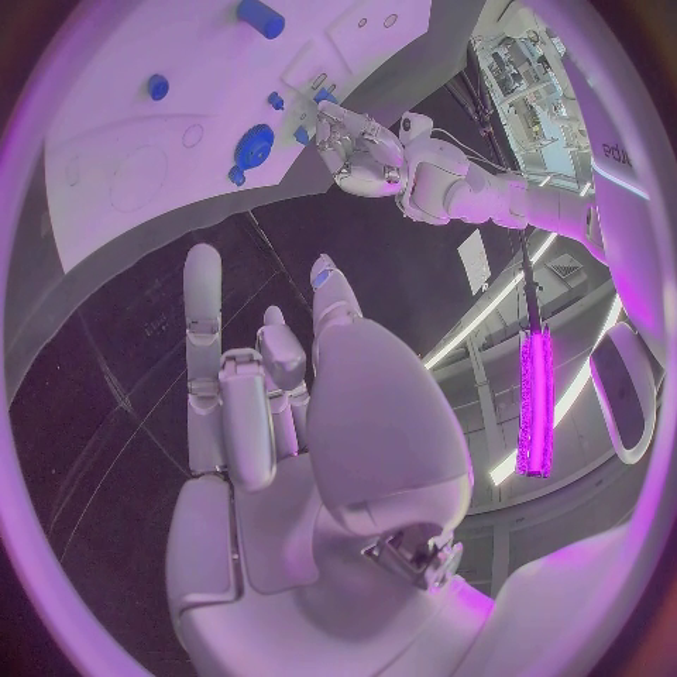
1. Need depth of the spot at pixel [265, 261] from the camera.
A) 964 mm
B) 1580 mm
A
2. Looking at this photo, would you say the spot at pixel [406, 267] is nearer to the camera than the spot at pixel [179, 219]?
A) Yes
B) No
B
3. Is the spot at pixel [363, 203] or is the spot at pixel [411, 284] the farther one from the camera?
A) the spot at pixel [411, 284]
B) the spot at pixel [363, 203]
A
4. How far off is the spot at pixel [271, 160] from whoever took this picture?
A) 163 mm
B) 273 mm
B
